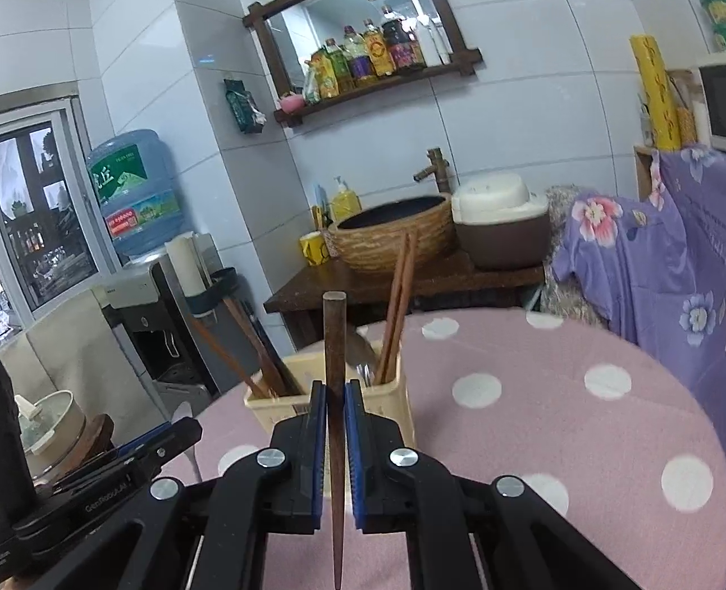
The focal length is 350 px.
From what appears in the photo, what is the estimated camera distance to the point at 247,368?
1.15m

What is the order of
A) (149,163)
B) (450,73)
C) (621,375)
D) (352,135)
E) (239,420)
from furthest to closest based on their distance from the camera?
(352,135)
(450,73)
(149,163)
(239,420)
(621,375)

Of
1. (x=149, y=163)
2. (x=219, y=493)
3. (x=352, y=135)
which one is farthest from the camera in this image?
(x=352, y=135)

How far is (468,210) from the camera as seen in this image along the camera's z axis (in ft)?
2.33

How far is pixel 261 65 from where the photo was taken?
1102 millimetres

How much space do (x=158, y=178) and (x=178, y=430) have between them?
3.160 feet

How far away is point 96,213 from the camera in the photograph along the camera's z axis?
947mm

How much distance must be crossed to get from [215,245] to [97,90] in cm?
87.0

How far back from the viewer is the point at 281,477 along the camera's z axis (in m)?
0.07

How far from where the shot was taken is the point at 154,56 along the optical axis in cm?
78.7

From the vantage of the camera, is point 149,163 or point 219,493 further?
point 149,163

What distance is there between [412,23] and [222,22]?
26.83 inches

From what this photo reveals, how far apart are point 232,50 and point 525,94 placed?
1.02m

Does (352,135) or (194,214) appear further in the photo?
(352,135)

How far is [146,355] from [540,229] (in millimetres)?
1240

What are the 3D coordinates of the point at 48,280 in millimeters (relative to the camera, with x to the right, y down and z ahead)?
(-1054, -56, 803)

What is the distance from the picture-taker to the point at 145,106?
34.95 inches

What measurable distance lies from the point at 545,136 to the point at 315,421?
120.5cm

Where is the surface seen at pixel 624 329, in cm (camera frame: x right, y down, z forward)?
(58.0, 7.0, 59.9)

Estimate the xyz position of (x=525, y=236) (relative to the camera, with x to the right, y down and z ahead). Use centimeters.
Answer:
(35.1, -12.7, 67.7)

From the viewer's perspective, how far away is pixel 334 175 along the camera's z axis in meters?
1.25

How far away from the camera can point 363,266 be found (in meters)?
0.93

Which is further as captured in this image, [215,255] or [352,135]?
[352,135]
